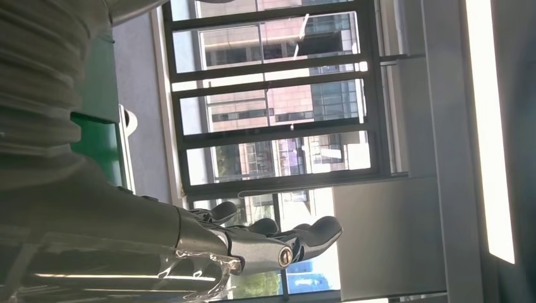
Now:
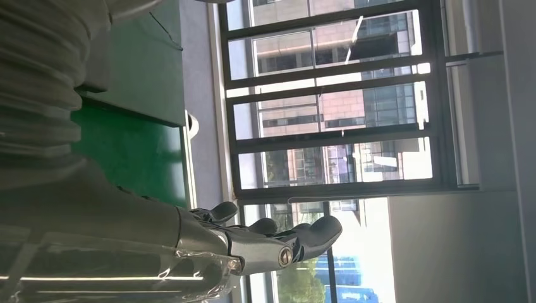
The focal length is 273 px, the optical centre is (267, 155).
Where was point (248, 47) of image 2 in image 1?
[194, 39]
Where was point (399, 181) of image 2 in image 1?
[344, 171]
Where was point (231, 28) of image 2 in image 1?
[175, 19]
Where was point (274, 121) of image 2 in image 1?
[224, 115]
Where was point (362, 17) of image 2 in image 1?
[308, 15]
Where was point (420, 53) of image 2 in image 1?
[358, 52]
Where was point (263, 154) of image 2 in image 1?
[213, 149]
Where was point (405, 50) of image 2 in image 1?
[348, 48]
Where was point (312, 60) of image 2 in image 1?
[260, 54]
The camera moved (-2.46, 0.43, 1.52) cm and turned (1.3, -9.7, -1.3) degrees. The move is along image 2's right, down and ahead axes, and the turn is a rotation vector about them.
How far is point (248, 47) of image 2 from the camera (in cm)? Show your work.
In image 1: (194, 39)
Lens distortion: small
Corrected for the turn = (194, 39) rotated by (-1.3, 9.7, 1.3) degrees = (245, 48)
Parallax in x = 245 − 248 = -3 px, too small to triangulate
Depth ≈ 222.6 cm
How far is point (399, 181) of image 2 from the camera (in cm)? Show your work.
In image 1: (344, 171)
Lens distortion: small
Corrected for the turn = (344, 171) rotated by (-1.3, 9.7, 1.3) degrees = (397, 181)
Parallax in x = 397 − 399 = -2 px, too small to triangulate
Depth ≈ 191.9 cm
